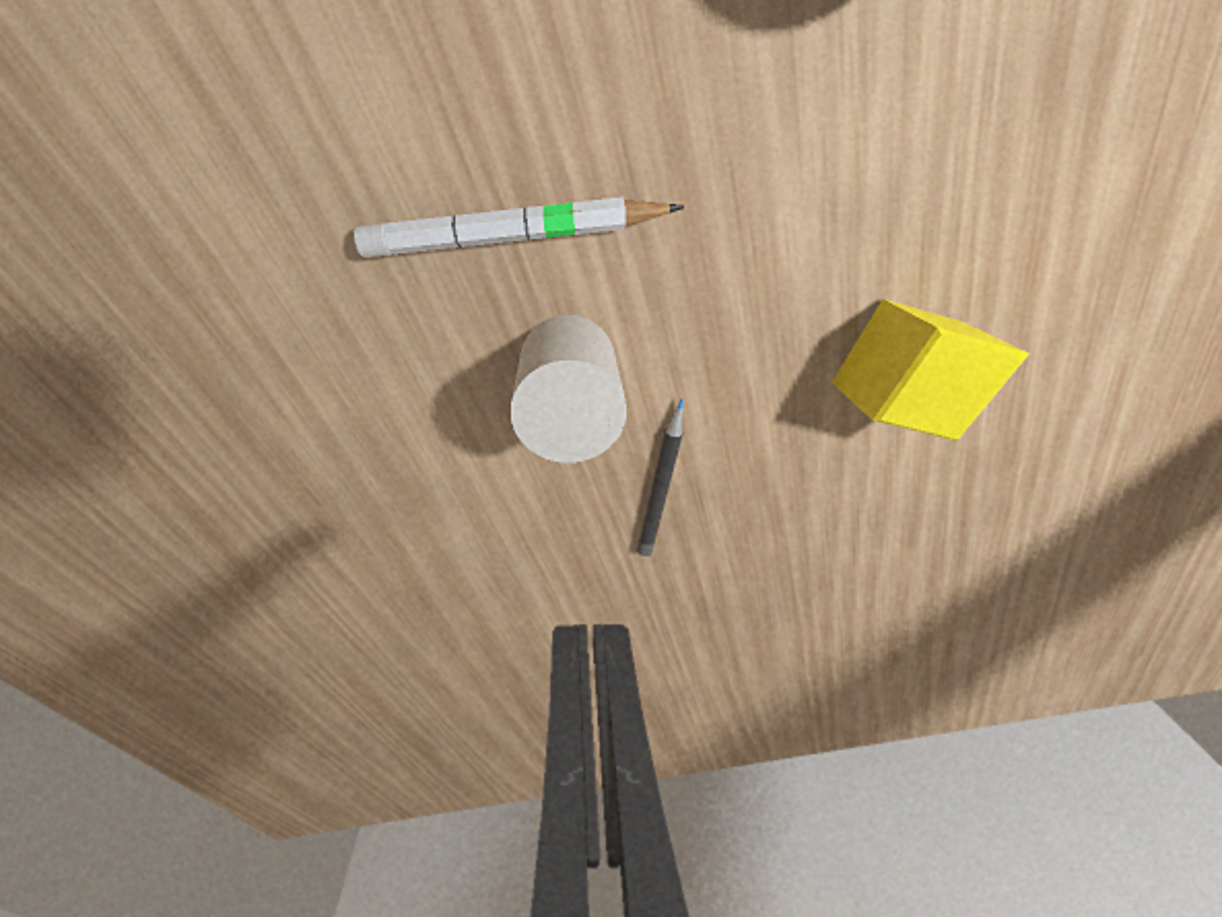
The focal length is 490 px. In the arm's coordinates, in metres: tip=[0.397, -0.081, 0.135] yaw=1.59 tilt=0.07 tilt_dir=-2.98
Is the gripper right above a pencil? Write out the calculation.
Pencil: pixel (505, 225)
Going straight down, the gripper lands at: (578, 421)
Error right in the image ≈ -0.024 m
Error up in the image ≈ 0.055 m
Image right, in the arm's axes = (cos(yaw), sin(yaw)) = (cos(1.59), sin(1.59)) = (-0.019, 1.000)
Image up, in the arm's axes = (-sin(yaw), cos(yaw)) = (-1.000, -0.019)
Move = error right * image right + error up * image up = -0.024 * (-0.019, 1.000) + 0.055 * (-1.000, -0.019) = (-0.055, -0.025) m
Target = tip + move = (0.397, -0.081) + (-0.055, -0.025) = (0.342, -0.106) m
Distance to move = sqrt((-0.055)^2 + (-0.025)^2) = 0.060 m
Lined up (within 0.02 m)? 0.060 >= 0.02, so no
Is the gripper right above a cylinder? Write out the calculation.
Cylinder: pixel (567, 390)
Going straight down, the gripper lands at: (578, 421)
Error right in the image ≈ -0.004 m
Error up in the image ≈ 0.011 m
Image right, in the arm's axes = (cos(yaw), sin(yaw)) = (cos(1.59), sin(1.59)) = (-0.019, 1.000)
Image up, in the arm's axes = (-sin(yaw), cos(yaw)) = (-1.000, -0.019)
Move = error right * image right + error up * image up = -0.004 * (-0.019, 1.000) + 0.011 * (-1.000, -0.019) = (-0.011, -0.004) m
Target = tip + move = (0.397, -0.081) + (-0.011, -0.004) = (0.386, -0.085) m
Distance to move = sqrt((-0.011)^2 + (-0.004)^2) = 0.012 m
Lined up (within 0.02 m)? 0.012 < 0.02, so yes
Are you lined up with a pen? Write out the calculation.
Pen: pixel (660, 483)
Going straight down, the gripper lands at: (578, 421)
Error right in the image ≈ 0.039 m
Error up in the image ≈ -0.056 m
Image right, in the arm's axes = (cos(yaw), sin(yaw)) = (cos(1.59), sin(1.59)) = (-0.019, 1.000)
Image up, in the arm's axes = (-sin(yaw), cos(yaw)) = (-1.000, -0.019)
Move = error right * image right + error up * image up = 0.039 * (-0.019, 1.000) + (-0.056) * (-1.000, -0.019) = (0.055, 0.040) m
Target = tip + move = (0.397, -0.081) + (0.055, 0.040) = (0.452, -0.041) m
Distance to move = sqrt(0.055^2 + 0.040^2) = 0.068 m
Lined up (within 0.02 m)? 0.068 >= 0.02, so no
